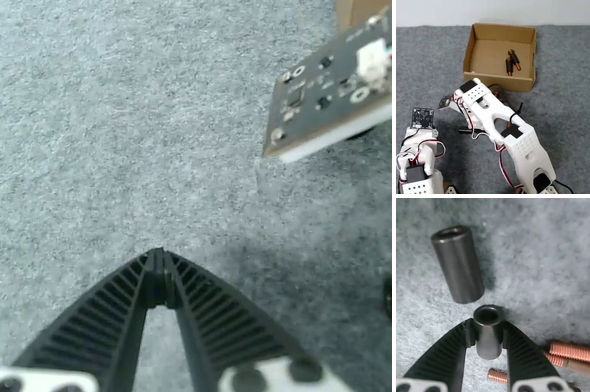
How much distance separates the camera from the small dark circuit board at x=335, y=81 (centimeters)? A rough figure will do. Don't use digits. Thirteen centimetres
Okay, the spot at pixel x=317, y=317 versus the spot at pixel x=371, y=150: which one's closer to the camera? The spot at pixel x=317, y=317
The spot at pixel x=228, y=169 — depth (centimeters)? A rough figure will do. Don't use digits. Twenty centimetres
